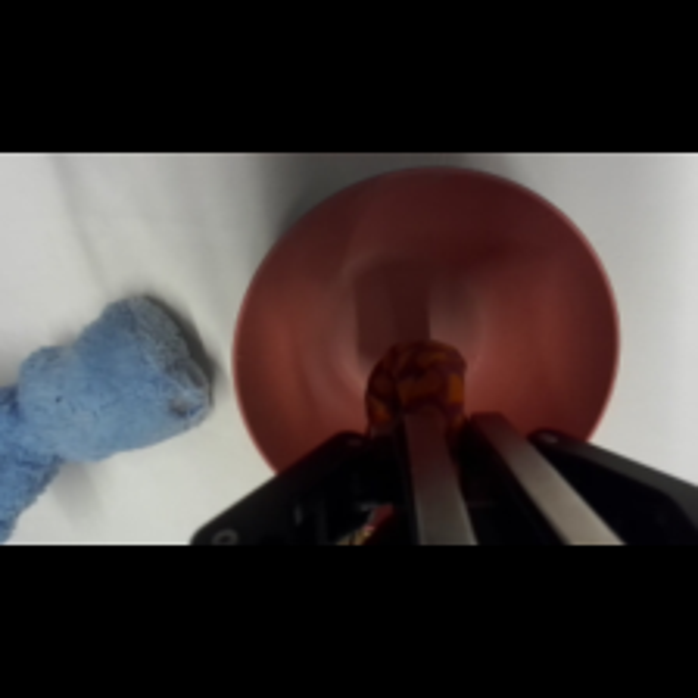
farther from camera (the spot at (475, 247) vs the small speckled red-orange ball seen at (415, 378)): The spot at (475, 247)
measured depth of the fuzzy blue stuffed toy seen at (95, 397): 186 mm
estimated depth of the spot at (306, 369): 214 mm
